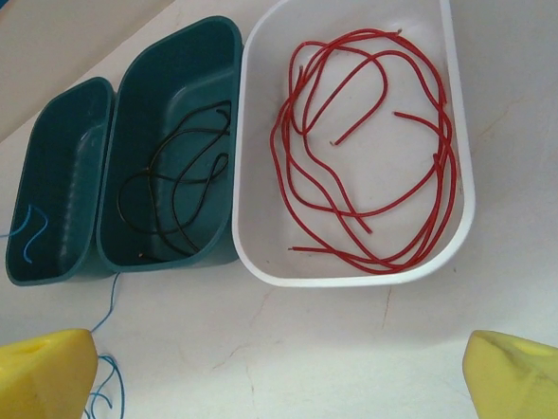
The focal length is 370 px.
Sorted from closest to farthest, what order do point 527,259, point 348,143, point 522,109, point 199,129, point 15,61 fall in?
point 527,259
point 522,109
point 348,143
point 199,129
point 15,61

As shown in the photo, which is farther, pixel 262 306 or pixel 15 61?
pixel 15 61

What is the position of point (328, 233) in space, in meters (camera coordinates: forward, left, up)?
(0.307, -0.040, -0.020)

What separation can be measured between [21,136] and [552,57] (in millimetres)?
750

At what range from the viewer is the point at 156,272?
15.57 inches

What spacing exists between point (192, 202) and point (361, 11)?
0.24 metres

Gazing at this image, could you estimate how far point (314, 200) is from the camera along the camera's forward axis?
1.057 ft

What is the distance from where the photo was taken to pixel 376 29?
32.5cm

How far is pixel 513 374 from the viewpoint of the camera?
0.08 meters

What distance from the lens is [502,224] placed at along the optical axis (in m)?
0.25

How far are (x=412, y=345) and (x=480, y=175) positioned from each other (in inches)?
5.06

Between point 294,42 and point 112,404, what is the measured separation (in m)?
0.41

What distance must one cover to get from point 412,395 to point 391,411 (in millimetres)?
19

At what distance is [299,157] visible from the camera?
1.116 ft

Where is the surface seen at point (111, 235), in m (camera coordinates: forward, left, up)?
(0.364, 0.166, -0.026)

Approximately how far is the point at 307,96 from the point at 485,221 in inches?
7.53

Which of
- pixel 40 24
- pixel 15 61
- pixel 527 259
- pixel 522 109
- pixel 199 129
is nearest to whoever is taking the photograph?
pixel 527 259

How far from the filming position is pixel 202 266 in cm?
36.0

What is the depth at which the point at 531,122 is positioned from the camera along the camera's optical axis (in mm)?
258

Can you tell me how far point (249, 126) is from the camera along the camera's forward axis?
1.022 ft

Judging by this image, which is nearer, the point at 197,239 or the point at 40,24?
the point at 197,239

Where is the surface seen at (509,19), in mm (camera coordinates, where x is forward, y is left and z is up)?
(284, -175, 144)

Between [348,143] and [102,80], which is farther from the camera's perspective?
[102,80]
